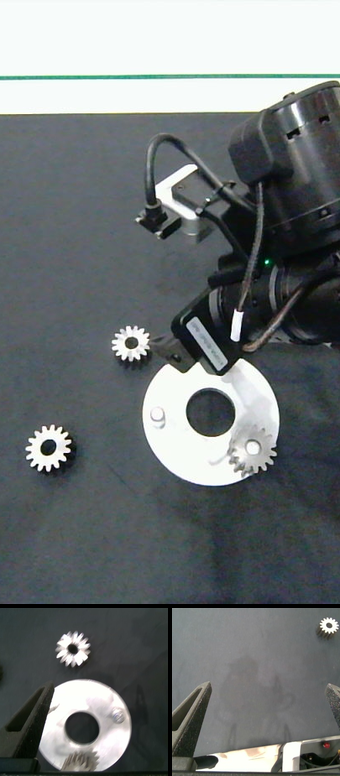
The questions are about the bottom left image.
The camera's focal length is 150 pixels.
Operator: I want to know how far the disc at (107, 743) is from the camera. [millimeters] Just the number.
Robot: 215
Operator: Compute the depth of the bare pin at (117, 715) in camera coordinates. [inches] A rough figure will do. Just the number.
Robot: 8
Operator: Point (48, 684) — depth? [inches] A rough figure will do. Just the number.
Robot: 5
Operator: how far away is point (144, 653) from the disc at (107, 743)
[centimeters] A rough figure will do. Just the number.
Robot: 14
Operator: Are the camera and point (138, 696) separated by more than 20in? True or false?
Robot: false
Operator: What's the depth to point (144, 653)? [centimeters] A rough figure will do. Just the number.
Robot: 21
